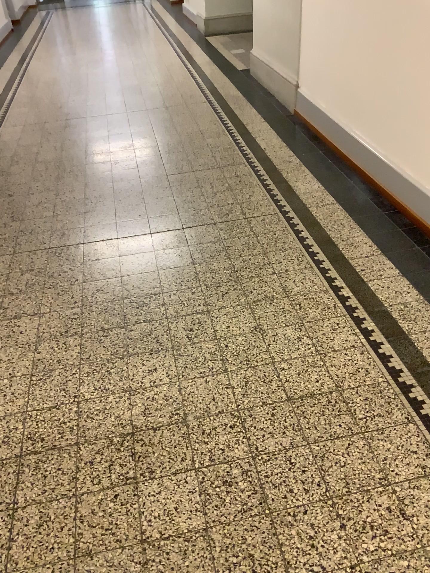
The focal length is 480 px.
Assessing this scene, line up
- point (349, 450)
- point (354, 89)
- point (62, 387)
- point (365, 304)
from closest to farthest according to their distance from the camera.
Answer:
point (349, 450)
point (62, 387)
point (365, 304)
point (354, 89)

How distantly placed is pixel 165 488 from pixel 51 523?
37 cm

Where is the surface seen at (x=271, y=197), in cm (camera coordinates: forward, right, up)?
(321, 38, 56)

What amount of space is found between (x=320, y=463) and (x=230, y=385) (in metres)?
0.47

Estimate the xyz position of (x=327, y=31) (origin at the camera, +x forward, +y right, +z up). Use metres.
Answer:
(3.54, 0.84, 1.85)

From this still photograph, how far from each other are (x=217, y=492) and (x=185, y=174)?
250 cm

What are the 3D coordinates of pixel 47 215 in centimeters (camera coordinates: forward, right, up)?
(318, -111, 44)

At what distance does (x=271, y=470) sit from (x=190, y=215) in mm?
1834

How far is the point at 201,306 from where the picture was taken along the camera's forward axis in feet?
7.65

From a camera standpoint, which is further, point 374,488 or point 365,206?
point 365,206

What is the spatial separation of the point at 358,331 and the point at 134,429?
105 cm

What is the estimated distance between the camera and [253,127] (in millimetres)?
4266

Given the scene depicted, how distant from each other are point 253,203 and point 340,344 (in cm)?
137

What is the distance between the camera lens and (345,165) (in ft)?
11.4

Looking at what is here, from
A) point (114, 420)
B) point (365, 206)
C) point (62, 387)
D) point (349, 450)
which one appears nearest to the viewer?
point (349, 450)

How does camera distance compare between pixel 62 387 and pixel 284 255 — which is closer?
pixel 62 387

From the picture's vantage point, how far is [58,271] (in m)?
2.65

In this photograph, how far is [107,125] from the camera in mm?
4547

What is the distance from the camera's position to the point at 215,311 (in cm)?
230

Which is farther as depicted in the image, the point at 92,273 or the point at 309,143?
the point at 309,143

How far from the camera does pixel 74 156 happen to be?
3.96 metres

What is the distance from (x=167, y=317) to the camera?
2.28m

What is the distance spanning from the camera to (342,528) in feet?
4.73
